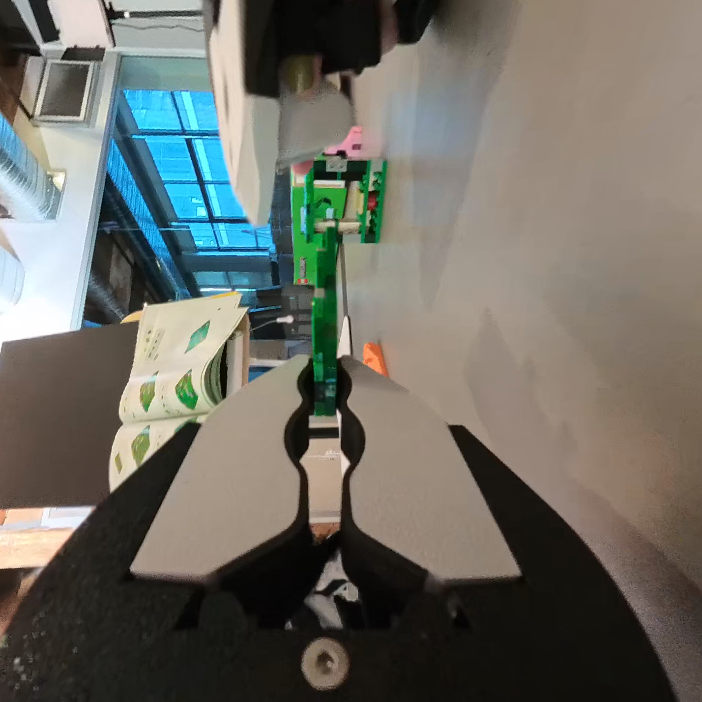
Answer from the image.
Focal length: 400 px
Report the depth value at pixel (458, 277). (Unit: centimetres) 18.9
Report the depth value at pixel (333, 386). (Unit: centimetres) 11.7
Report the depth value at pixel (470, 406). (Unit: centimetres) 17.3
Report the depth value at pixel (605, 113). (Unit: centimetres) 10.5
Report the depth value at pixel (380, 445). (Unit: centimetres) 8.9
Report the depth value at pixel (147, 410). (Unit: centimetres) 53.0
